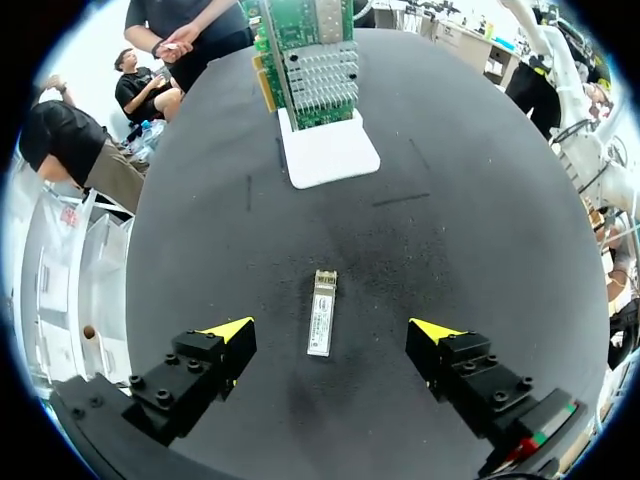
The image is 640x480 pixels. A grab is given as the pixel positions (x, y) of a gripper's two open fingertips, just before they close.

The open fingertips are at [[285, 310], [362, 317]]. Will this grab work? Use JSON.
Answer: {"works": true}

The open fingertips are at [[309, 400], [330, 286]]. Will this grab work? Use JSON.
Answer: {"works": false, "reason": "finger_hits_object"}

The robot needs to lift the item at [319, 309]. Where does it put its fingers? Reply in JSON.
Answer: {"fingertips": [[296, 310], [350, 316]]}

